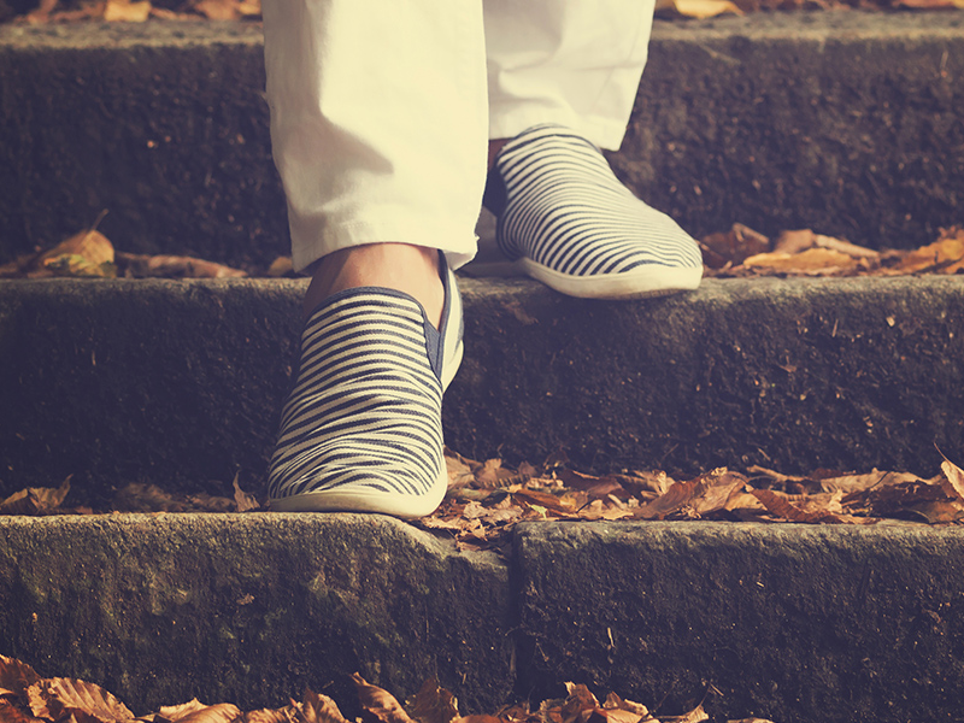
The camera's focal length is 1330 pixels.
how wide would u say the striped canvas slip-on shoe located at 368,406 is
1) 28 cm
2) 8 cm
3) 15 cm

2)

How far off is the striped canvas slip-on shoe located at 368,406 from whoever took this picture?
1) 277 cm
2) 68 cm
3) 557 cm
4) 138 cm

2)

